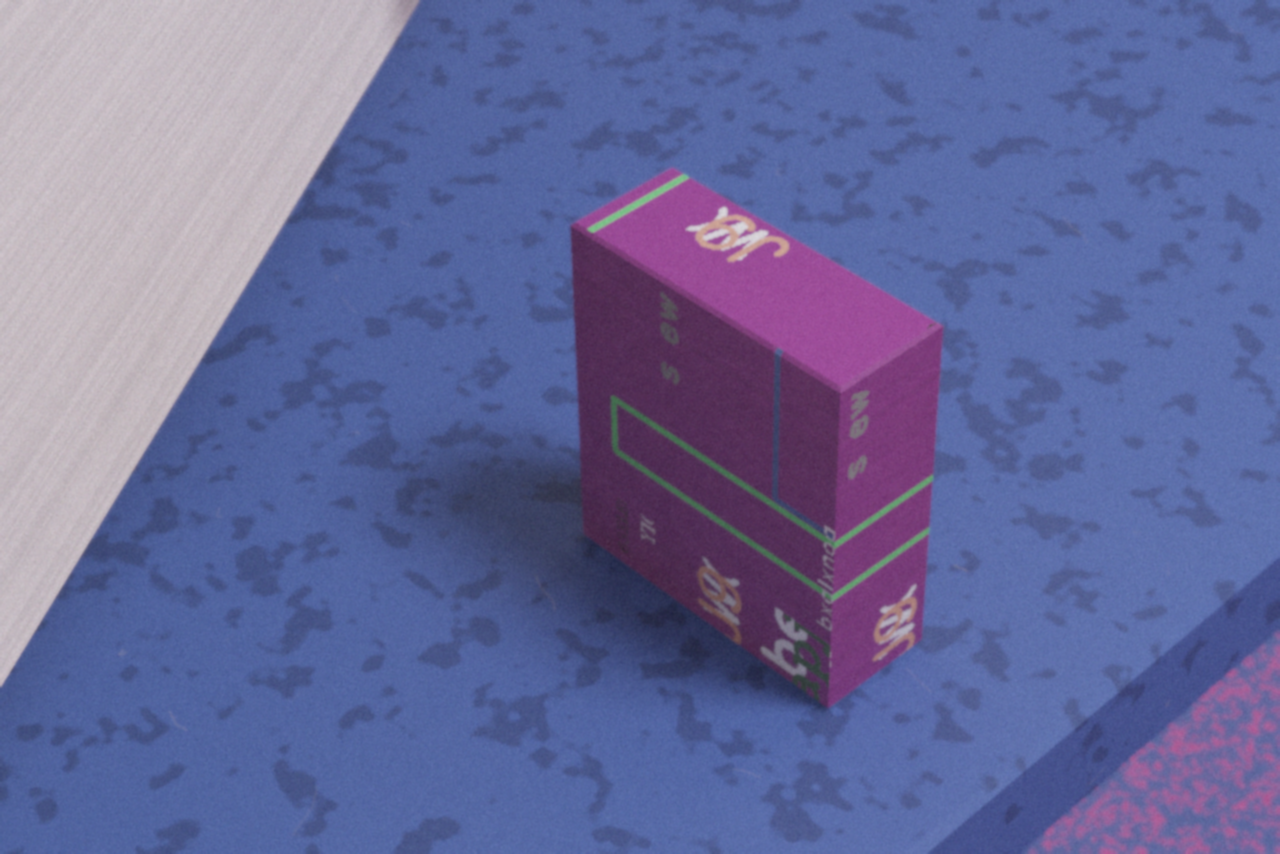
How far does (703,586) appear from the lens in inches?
21.19

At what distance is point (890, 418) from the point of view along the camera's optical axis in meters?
0.489

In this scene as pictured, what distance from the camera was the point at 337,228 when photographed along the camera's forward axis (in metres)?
0.650

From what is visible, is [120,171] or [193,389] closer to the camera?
[120,171]

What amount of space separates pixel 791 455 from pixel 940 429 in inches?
4.06

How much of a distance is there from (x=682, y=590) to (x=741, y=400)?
6.2 cm

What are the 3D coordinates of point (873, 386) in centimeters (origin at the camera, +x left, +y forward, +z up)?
(-4.2, 48.0, 0.7)

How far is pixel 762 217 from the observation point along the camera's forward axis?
65.0 centimetres

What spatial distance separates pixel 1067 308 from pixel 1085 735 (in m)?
0.128

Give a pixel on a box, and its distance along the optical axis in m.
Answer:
(755,430), 0.498 m

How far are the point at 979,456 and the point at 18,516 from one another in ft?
0.890

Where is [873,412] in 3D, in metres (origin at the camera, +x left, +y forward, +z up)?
(-0.042, 0.484, 0.003)

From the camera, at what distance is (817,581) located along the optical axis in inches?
19.94

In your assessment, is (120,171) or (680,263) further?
(680,263)

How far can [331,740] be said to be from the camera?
1.712 ft

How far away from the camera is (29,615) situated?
1.209 feet

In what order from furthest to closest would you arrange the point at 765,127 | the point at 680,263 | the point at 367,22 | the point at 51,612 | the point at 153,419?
the point at 765,127 → the point at 51,612 → the point at 680,263 → the point at 367,22 → the point at 153,419

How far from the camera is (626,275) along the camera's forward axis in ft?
1.661
